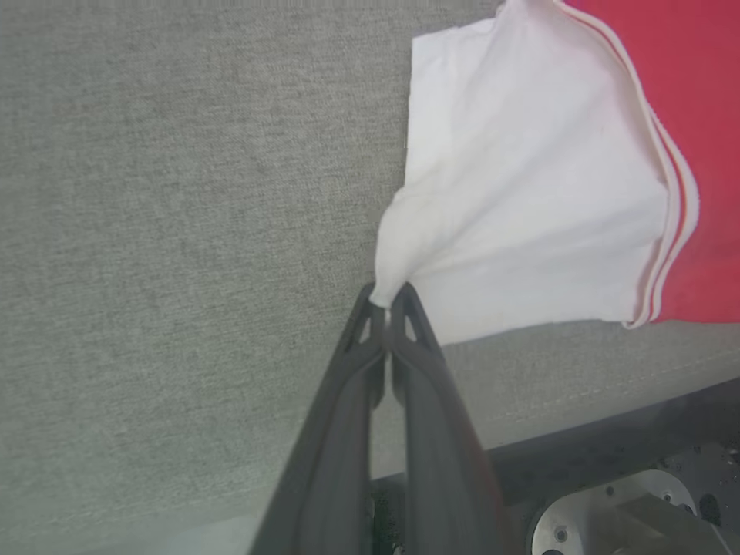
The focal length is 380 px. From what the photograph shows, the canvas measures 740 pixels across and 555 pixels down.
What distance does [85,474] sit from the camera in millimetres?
141

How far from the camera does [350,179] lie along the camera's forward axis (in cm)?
14.7

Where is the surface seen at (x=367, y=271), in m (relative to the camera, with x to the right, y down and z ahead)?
(-0.001, -0.002, 0.147)

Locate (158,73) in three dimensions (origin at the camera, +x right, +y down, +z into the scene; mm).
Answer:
(-81, -78, 146)

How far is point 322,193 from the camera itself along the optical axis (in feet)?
0.480

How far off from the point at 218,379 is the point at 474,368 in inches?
3.93

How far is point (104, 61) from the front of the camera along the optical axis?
0.145 metres

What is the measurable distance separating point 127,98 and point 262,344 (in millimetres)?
106

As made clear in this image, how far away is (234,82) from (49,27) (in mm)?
77

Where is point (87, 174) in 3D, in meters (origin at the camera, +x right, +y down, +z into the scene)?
(-0.103, -0.038, 0.142)

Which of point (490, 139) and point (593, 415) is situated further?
point (593, 415)

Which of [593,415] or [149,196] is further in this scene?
[593,415]

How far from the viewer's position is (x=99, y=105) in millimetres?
144

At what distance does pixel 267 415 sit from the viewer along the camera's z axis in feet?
0.475

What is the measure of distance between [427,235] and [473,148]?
0.042 m

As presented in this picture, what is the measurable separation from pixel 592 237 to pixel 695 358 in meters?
0.089

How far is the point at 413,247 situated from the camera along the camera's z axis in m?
0.129

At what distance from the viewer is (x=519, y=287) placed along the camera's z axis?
0.480ft

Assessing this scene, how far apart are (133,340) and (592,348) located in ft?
0.605

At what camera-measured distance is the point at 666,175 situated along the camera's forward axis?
0.455 ft
